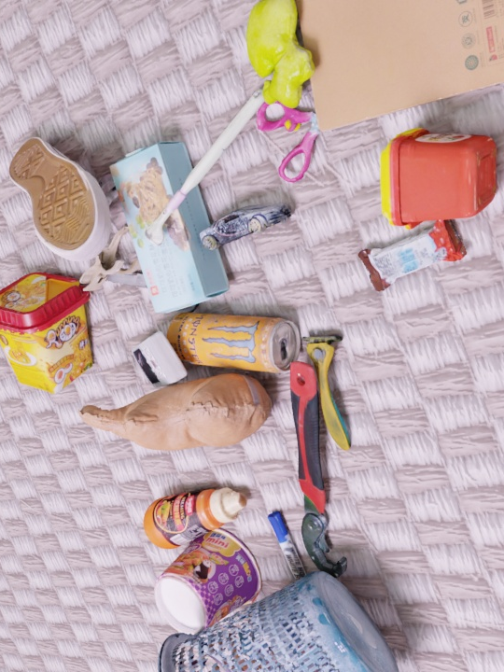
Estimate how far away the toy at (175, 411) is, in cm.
96.9
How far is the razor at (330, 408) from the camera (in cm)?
89.9
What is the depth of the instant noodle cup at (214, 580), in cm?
106.5
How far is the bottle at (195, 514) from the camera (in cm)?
106.1
